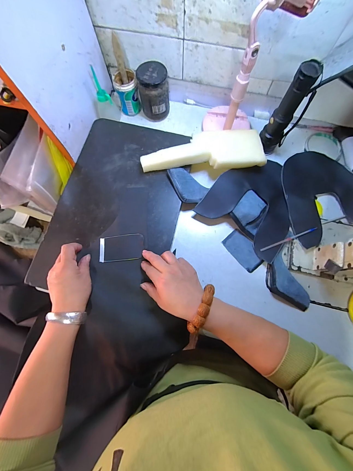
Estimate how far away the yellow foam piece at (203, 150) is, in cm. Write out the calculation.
Edge pixels: (140, 158), (263, 149)
True span across the line of sight ≈ 26.7 cm
Span in pixels = sqrt((263 - 140)^2 + (158 - 149)^2) = 123 px
Focal length ≈ 200 px
Depth = focal length * true span / span in pixels = 200 * 26.7 / 123 = 43.4 cm
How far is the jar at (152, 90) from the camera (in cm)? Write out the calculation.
Edge pixels: (150, 60), (156, 121)
True span across the line of sight ≈ 13.9 cm
Span in pixels = sqrt((156 - 150)^2 + (121 - 60)^2) = 61 px
Depth = focal length * true span / span in pixels = 200 * 13.9 / 61 = 45.6 cm
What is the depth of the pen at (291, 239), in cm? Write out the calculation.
Edge pixels: (260, 251), (316, 228)
True span across the line of sight ≈ 12.4 cm
Span in pixels = sqrt((316 - 260)^2 + (251 - 228)^2) = 61 px
Depth = focal length * true span / span in pixels = 200 * 12.4 / 61 = 40.7 cm
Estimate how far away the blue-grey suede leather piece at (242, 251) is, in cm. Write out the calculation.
Edge pixels: (229, 234), (258, 267)
True span across the line of sight ≈ 9.1 cm
Span in pixels = sqrt((258 - 229)^2 + (267 - 234)^2) = 44 px
Depth = focal length * true span / span in pixels = 200 * 9.1 / 44 = 41.4 cm
